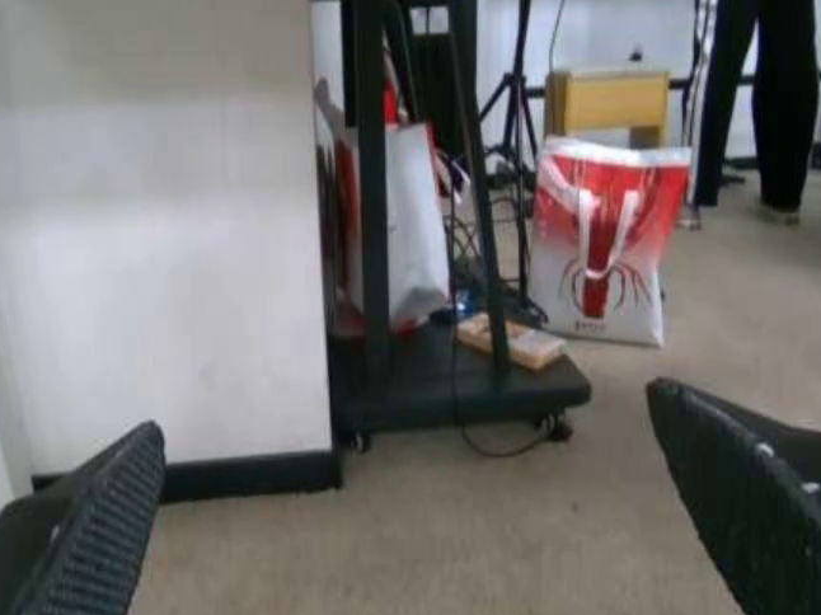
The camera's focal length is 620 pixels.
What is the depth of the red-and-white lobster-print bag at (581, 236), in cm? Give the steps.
Real span ≈ 26.2 cm
Edges: (533, 231), (664, 246)
Span in pixels = √((664 - 533)² + (246 - 231)²) = 132 px
Distance = focal length × real span / span in pixels = 620 × 26.2 / 132 = 123.1 cm
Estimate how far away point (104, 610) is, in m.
0.099
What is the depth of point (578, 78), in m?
2.058
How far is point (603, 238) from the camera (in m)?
1.288
